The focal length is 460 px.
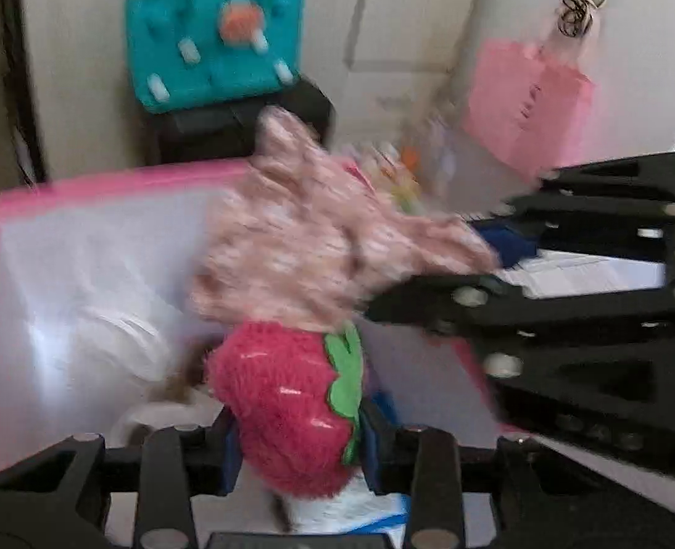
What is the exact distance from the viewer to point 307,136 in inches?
6.62

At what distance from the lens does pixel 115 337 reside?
8.25 inches

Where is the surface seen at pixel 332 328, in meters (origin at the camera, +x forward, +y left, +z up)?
(0.148, 0.002, -0.017)

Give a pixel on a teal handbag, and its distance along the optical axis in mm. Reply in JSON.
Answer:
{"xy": [213, 37], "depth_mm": 648}

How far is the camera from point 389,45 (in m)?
1.02

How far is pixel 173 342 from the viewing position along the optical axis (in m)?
0.22

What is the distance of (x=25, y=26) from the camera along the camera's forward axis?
1.942ft

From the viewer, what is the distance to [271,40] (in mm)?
707

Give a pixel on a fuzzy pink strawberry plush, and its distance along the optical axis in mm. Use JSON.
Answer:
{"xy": [287, 401], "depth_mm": 124}

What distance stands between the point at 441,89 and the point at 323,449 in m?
1.25

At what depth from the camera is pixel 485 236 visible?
0.15 m

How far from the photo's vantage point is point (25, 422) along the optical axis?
0.17m

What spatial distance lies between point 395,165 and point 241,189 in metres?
1.19

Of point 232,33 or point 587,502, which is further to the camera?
point 232,33

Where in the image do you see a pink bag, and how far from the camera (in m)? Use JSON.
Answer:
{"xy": [527, 105], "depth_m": 0.930}

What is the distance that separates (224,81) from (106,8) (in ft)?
0.92

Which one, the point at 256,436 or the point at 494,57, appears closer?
the point at 256,436

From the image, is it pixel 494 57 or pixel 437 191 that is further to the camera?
pixel 437 191

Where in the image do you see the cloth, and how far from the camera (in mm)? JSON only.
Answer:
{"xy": [318, 253], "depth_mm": 150}

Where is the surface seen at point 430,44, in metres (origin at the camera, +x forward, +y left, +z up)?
(1.070, -0.248, 0.594)

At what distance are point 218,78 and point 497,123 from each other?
657 mm
